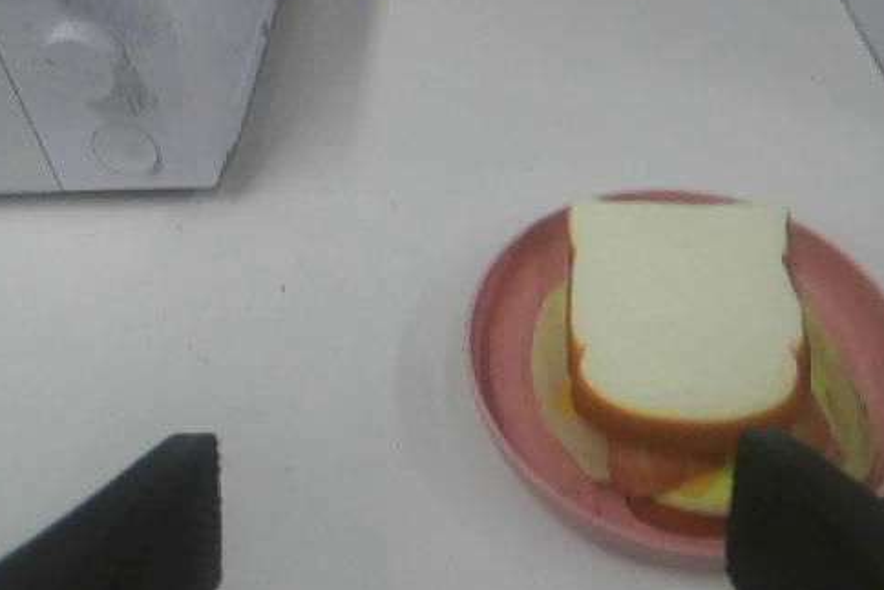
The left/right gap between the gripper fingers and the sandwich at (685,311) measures 100mm to the right.
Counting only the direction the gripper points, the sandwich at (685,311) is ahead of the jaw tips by 268mm.
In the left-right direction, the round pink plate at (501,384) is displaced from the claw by 19mm to the right.
